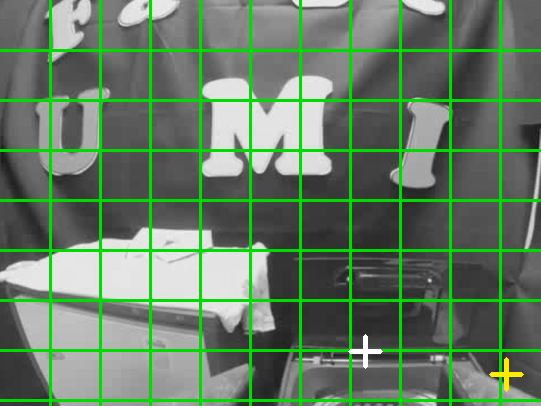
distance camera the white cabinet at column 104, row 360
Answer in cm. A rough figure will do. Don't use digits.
Forty-two centimetres

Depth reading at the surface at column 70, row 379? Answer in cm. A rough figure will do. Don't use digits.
Forty-four centimetres

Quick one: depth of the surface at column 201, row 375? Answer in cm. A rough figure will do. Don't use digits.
Forty centimetres

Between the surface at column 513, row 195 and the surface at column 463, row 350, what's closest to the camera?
The surface at column 463, row 350

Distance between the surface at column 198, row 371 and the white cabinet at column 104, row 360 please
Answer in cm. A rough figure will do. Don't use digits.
Fifteen centimetres

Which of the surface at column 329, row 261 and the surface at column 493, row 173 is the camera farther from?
The surface at column 493, row 173

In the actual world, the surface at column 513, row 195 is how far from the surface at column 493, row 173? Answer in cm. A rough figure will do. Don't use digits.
Nine centimetres

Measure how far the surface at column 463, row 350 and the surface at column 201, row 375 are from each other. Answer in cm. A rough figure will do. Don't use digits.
Fifty centimetres

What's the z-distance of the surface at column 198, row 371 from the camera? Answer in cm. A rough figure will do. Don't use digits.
Forty centimetres

